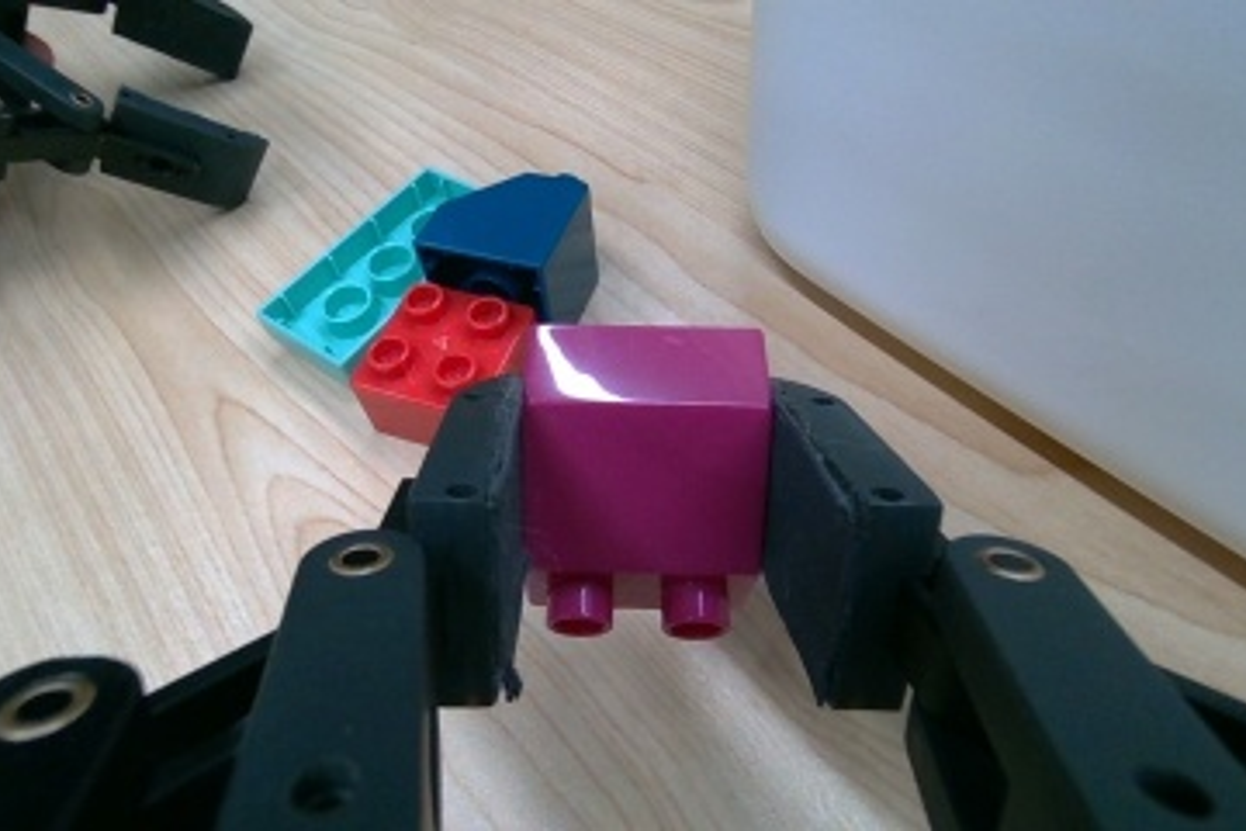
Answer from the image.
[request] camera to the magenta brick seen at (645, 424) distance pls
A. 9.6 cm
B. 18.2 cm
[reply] A
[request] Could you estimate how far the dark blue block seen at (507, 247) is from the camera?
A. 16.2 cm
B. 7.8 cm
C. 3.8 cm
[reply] A
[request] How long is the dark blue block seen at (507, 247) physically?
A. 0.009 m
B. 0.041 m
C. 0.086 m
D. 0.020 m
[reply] B
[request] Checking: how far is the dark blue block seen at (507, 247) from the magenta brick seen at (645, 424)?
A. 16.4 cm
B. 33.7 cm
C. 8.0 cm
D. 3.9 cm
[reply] C
